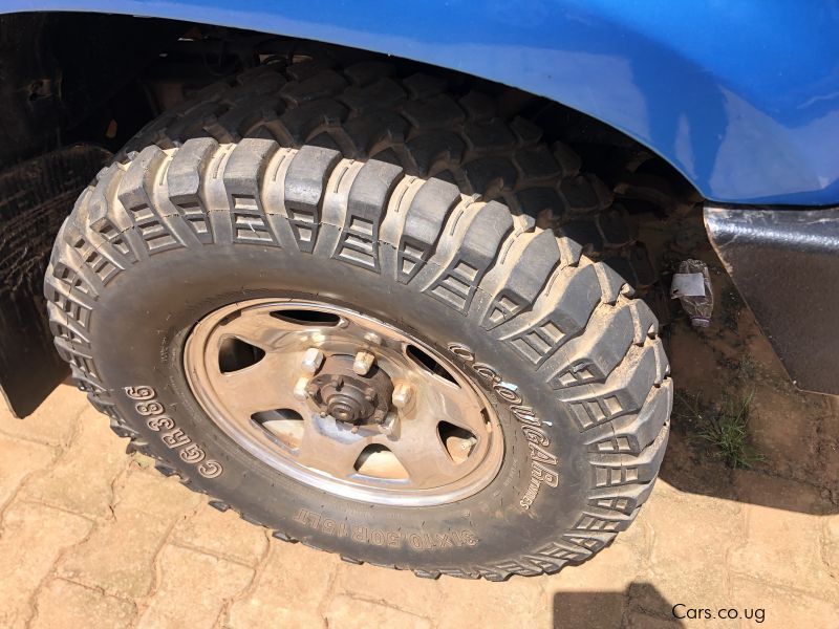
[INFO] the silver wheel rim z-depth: 1299 mm
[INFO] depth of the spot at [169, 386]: 1233 mm
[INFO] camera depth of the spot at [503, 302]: 1004 mm
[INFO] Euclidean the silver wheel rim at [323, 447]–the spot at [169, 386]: 205 mm
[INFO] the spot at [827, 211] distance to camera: 941 mm
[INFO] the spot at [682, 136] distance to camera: 881 mm
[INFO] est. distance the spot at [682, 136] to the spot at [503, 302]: 233 mm
